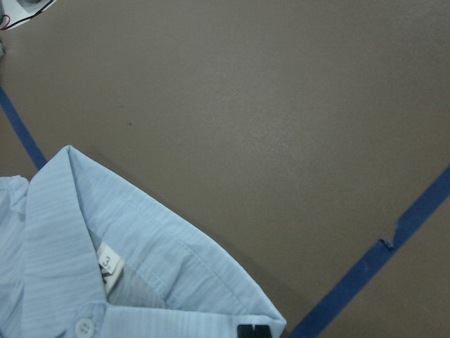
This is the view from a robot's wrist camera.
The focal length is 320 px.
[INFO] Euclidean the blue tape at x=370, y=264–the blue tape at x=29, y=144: 28 cm
